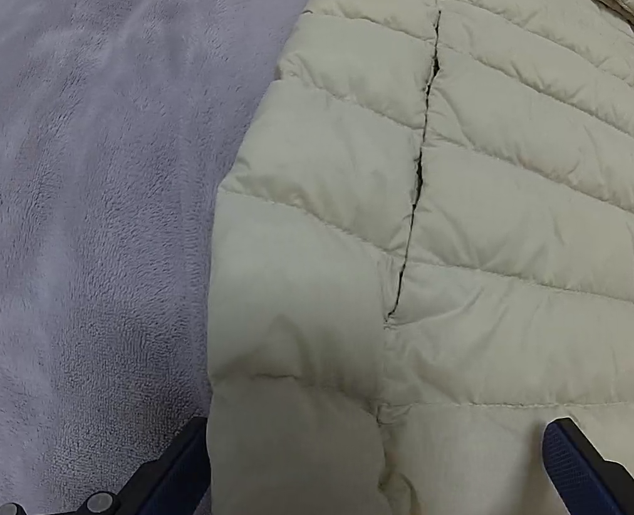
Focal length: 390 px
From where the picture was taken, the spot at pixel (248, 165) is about 0.110 m away.
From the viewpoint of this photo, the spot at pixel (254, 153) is 0.112 m away.
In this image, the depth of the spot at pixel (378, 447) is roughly 0.094 m.
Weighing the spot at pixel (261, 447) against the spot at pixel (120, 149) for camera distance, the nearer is the spot at pixel (261, 447).
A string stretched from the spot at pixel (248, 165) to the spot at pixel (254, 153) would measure 0.005 m.
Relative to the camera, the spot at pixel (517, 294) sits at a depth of 0.117 m.
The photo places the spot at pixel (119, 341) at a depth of 0.128 m.
